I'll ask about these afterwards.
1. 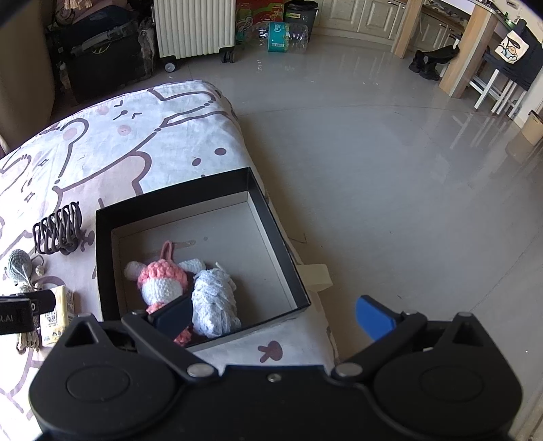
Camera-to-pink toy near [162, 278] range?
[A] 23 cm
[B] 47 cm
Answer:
[A] 23 cm
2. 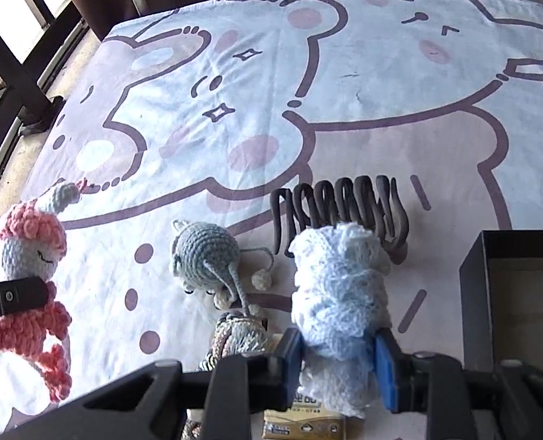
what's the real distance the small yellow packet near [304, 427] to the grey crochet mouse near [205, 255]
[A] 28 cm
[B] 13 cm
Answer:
[B] 13 cm
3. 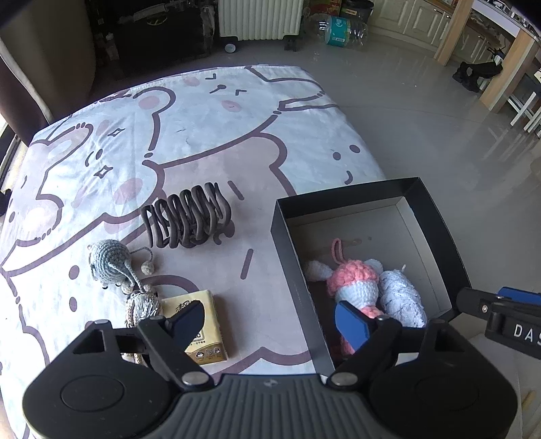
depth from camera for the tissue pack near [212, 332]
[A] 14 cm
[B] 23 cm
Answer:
[B] 23 cm
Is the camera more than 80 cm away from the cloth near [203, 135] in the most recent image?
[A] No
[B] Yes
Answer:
[A] No
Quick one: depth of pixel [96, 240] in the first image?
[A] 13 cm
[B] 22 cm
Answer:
[B] 22 cm
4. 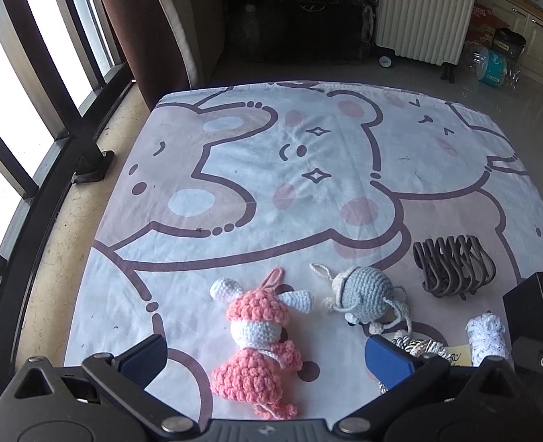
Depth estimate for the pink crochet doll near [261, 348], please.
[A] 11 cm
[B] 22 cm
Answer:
[B] 22 cm
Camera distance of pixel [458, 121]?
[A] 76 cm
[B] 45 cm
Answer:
[B] 45 cm
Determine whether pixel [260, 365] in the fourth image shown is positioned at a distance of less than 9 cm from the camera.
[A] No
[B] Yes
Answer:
[A] No
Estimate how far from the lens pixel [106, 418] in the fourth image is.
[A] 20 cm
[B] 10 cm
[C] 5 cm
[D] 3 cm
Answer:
[C] 5 cm
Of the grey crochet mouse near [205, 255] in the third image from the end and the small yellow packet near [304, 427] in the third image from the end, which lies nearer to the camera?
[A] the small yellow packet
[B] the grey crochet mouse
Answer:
[A] the small yellow packet
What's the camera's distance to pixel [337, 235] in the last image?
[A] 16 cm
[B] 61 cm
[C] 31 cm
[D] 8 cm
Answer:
[C] 31 cm
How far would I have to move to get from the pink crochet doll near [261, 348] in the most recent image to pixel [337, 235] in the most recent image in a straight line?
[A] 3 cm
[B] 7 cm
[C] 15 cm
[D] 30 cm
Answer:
[C] 15 cm
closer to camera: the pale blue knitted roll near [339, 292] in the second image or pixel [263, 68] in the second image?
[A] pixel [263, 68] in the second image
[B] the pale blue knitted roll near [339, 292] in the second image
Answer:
[B] the pale blue knitted roll near [339, 292] in the second image
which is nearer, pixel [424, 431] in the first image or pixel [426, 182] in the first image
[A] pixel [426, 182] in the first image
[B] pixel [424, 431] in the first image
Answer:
[B] pixel [424, 431] in the first image
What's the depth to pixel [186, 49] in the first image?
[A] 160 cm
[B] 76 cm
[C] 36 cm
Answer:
[B] 76 cm
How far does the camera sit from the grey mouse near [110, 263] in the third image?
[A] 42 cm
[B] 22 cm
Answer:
[B] 22 cm
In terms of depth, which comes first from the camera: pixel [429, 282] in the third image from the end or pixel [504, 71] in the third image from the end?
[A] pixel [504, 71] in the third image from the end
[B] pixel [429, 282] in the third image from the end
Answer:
[B] pixel [429, 282] in the third image from the end
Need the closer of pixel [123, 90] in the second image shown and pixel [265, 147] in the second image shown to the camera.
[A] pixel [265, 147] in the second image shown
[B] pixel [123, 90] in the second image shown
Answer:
[A] pixel [265, 147] in the second image shown
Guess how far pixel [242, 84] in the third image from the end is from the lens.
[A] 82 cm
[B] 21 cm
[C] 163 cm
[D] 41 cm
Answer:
[D] 41 cm
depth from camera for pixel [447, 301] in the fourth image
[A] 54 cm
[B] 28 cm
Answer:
[B] 28 cm
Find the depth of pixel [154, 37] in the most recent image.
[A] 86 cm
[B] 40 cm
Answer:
[B] 40 cm
